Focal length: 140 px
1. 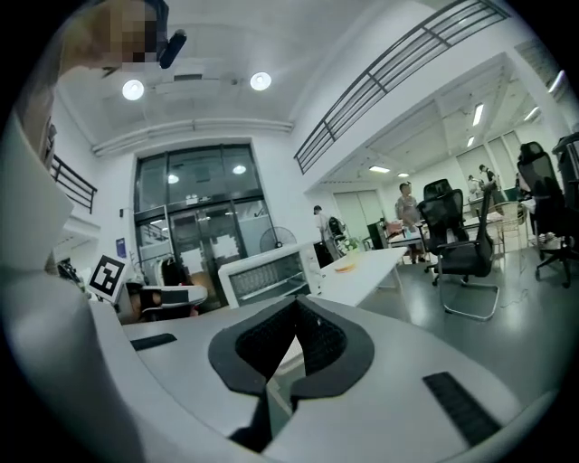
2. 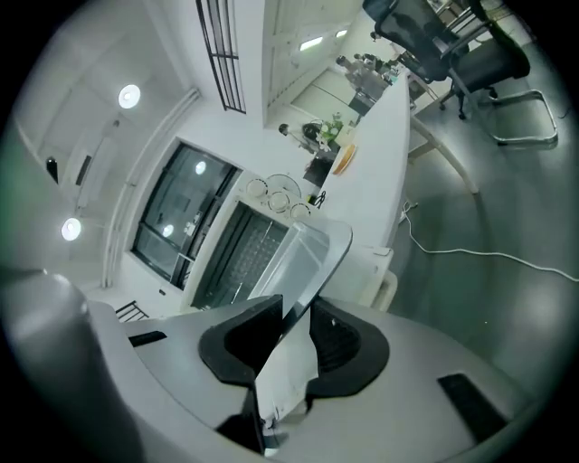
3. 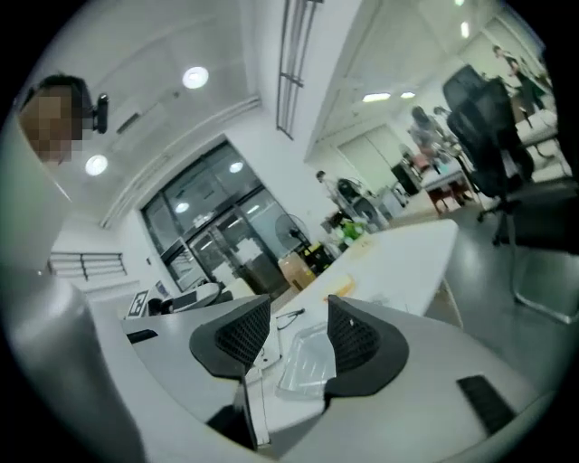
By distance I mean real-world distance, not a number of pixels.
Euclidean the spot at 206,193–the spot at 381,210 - 445 cm
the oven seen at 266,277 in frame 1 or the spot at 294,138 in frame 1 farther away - The spot at 294,138 in frame 1
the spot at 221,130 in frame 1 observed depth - 320 cm
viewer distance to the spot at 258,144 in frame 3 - 319 cm
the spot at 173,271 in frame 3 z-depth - 279 cm
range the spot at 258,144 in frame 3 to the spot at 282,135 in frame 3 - 72 cm
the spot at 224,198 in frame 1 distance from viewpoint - 320 cm
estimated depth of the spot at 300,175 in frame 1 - 412 cm
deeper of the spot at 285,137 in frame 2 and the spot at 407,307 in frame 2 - The spot at 285,137 in frame 2
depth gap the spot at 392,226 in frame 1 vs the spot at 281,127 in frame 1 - 82 cm
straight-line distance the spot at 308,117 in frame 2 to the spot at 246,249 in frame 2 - 413 cm
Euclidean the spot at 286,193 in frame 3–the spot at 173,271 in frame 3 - 360 cm
